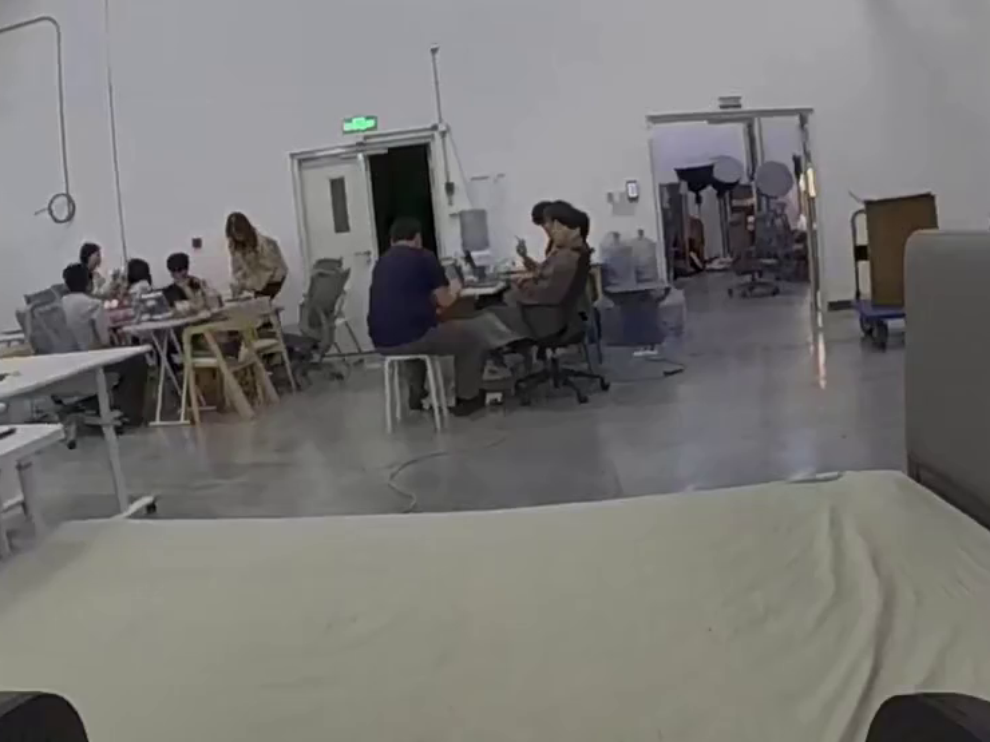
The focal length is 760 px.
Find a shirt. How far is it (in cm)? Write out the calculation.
Pixel: (407, 281)
Endpoints: (389, 350), (418, 246)
Apparent span = sqrt((418 - 389)**2 + (350 - 246)**2) = 108 px
Physical span ~ 60.4 cm
Depth = focal length * physical span / apparent span = 760 * 60.4 / 108 = 425.0 cm
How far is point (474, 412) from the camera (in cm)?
475.8
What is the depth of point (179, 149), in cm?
725.9
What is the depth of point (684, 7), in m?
6.802
